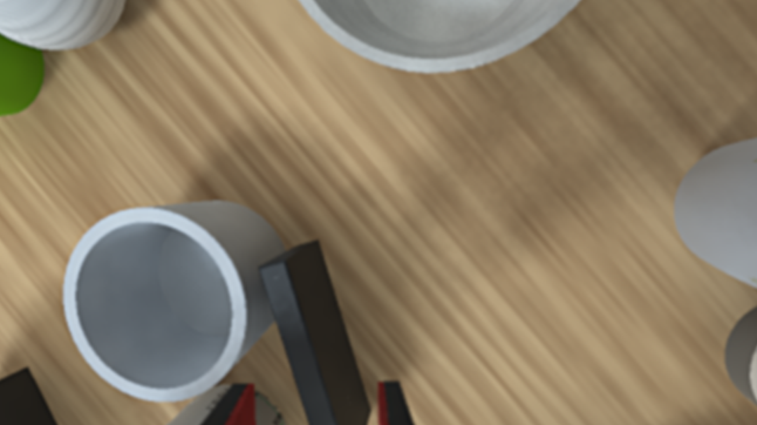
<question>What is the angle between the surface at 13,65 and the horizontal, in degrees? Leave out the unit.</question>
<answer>84</answer>
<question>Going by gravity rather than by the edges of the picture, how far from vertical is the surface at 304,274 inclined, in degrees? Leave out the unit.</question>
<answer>0</answer>
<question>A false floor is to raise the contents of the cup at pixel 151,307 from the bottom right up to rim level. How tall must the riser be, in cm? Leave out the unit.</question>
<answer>4.7</answer>
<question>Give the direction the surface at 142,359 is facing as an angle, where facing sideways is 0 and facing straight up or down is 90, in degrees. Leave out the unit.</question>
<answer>1</answer>
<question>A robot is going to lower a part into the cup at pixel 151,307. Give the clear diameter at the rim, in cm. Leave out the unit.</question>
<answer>5.9</answer>
